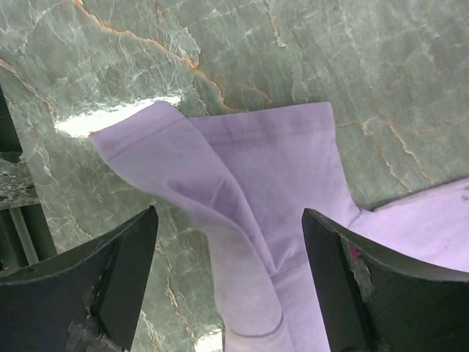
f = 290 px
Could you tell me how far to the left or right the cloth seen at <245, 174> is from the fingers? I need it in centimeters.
Right by 1.1 cm
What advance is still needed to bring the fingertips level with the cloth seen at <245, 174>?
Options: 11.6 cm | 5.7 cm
5.7 cm
